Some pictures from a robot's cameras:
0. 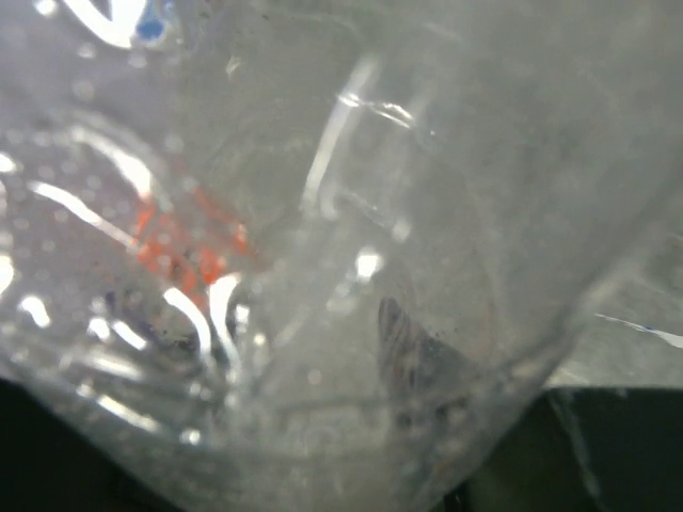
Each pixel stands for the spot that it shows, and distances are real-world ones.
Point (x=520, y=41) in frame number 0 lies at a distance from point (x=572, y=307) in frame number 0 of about 7 inches.
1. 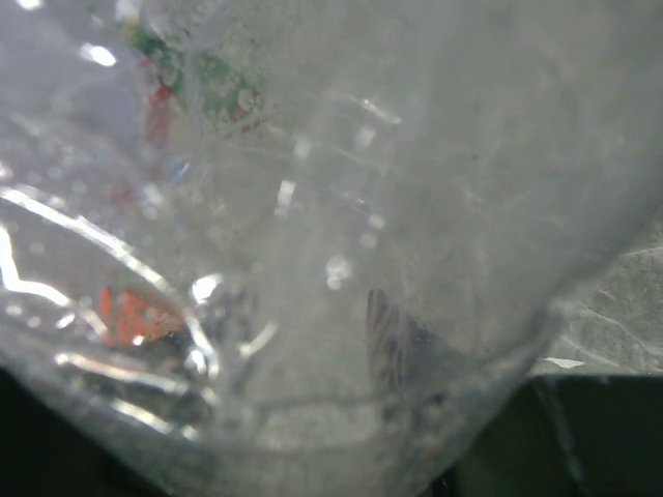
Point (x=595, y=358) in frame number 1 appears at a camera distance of 12 inches.
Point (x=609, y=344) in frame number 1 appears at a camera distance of 12 inches.
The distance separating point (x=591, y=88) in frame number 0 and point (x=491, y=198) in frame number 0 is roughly 4 inches.
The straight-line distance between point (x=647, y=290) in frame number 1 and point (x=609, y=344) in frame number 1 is 2 inches.
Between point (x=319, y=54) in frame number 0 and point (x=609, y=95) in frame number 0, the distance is 9 inches.
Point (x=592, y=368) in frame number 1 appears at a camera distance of 12 inches.
